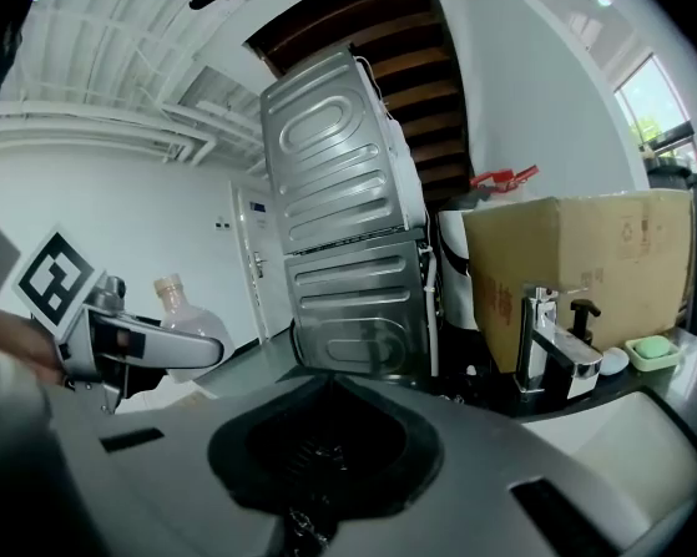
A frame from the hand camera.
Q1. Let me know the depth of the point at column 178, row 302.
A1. 143 mm

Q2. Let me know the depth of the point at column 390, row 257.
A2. 565 mm

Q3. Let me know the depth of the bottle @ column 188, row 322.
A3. 136 mm

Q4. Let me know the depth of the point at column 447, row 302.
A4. 1187 mm

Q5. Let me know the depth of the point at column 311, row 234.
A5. 650 mm

